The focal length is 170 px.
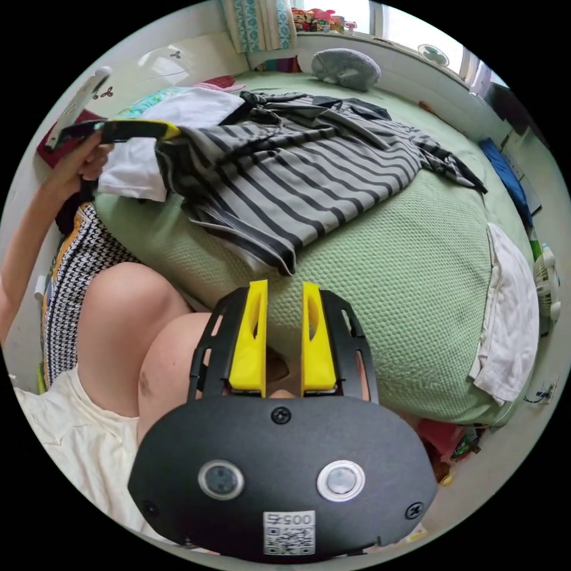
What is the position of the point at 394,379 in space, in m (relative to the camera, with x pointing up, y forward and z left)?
(-0.124, 0.182, -0.146)

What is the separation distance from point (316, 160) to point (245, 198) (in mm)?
141

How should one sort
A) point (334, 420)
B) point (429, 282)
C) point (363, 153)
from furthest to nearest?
point (363, 153), point (429, 282), point (334, 420)

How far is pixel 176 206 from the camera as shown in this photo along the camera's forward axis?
0.286 meters

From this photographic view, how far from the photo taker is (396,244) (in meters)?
0.200

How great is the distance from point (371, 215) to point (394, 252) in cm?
6.5

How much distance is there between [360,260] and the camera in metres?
0.201

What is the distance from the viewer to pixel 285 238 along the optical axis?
0.672ft

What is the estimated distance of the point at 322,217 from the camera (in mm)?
205

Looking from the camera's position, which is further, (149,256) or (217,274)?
(149,256)

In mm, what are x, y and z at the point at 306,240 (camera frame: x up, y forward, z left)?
(62, 205, -23)

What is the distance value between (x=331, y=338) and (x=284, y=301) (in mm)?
129

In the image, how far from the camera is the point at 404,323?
0.182 metres

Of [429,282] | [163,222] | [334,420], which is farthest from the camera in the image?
[163,222]

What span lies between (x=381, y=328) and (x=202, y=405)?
0.201 m

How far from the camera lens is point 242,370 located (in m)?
0.064

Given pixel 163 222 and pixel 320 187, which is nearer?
pixel 320 187

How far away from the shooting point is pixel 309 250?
0.699 ft

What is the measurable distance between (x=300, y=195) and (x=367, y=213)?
0.338ft

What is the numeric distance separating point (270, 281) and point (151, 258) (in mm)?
328

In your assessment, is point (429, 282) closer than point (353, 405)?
No

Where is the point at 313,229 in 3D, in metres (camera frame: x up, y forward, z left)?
(0.077, 0.204, -0.033)

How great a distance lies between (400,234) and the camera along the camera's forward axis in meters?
0.202
